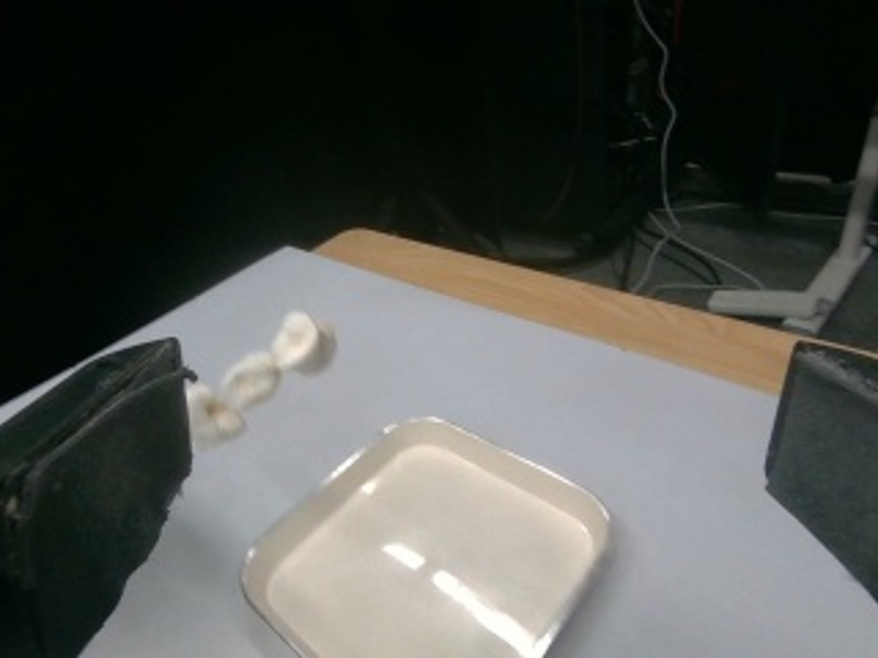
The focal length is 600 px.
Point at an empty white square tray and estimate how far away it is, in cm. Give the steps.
Location: (440, 549)
Edge pixels: (262, 537), (607, 537)
Span in the image = 607 - 262 = 345 px
Physical span ~ 17.9 cm
Distance from the camera = focal length * physical span / span in the image = 600 * 17.9 / 345 = 31.1 cm
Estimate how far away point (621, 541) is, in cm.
30.2
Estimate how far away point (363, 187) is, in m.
1.487
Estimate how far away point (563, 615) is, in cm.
25.9
